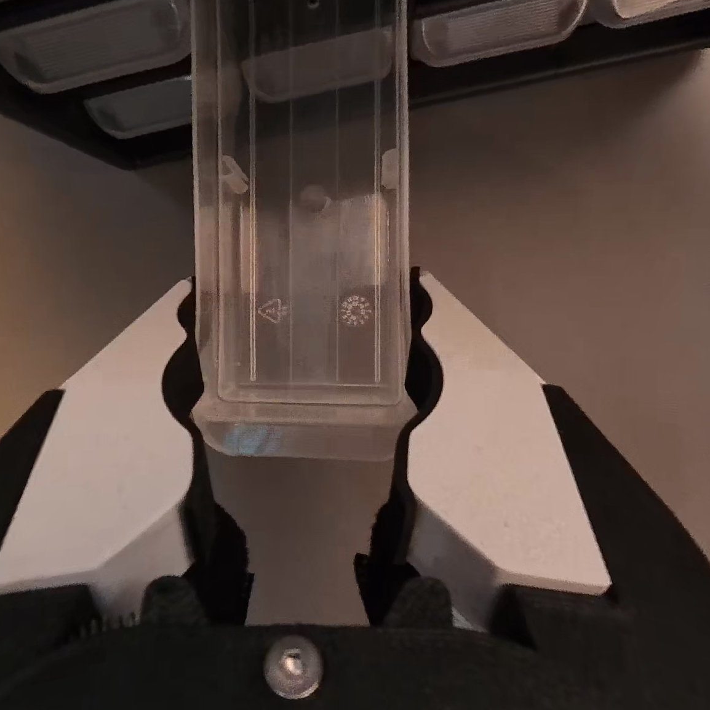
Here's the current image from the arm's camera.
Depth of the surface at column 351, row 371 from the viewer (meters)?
0.139
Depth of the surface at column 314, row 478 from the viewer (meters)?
0.245
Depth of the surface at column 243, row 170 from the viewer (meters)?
0.137
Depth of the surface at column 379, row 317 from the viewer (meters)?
0.140
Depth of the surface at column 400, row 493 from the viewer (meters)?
0.077
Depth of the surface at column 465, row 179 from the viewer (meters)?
0.222
